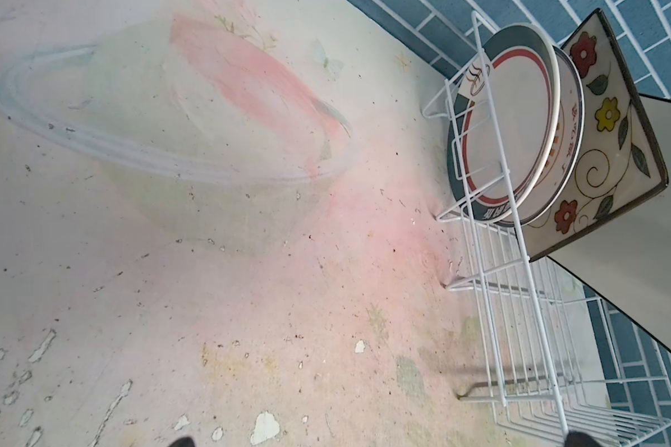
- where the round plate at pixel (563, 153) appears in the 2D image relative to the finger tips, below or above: above
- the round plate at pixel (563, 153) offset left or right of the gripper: right 17.7 centimeters
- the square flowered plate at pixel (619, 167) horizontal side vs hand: right
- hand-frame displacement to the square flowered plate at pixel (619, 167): right 23.7 centimeters / down 3.3 centimeters / forward 29.5 centimeters
